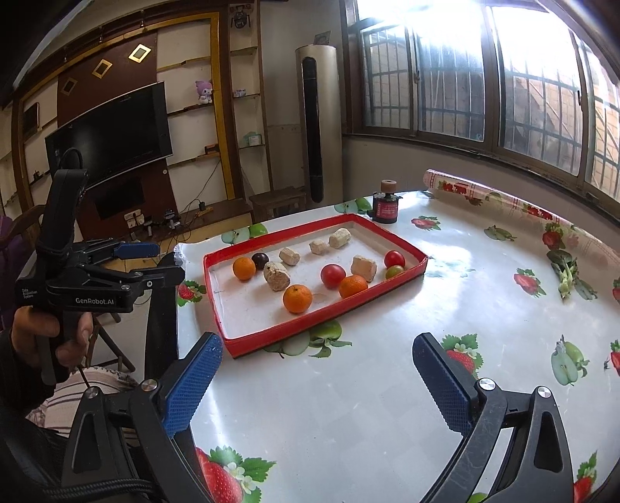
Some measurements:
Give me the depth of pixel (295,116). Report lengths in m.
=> About 1.965 m from the camera.
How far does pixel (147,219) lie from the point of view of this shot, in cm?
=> About 162.6 cm from the camera.
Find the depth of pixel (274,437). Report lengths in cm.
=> 16.4 cm from the camera.
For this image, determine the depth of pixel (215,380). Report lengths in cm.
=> Looks like 21.2 cm.
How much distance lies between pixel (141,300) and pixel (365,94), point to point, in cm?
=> That's roughly 267.9 cm.
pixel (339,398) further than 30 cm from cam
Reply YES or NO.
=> NO
